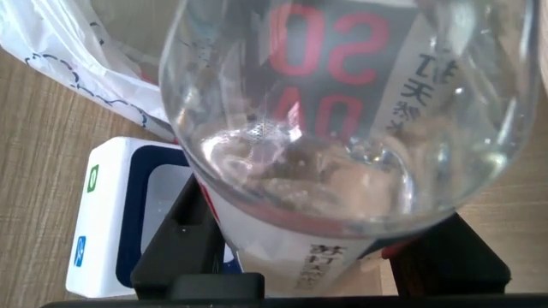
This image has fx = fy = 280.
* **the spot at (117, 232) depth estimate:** 15.9 cm.
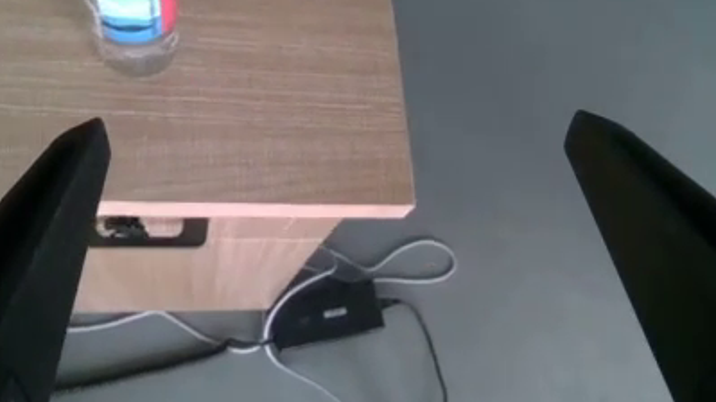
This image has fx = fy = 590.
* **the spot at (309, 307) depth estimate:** 108.9 cm.
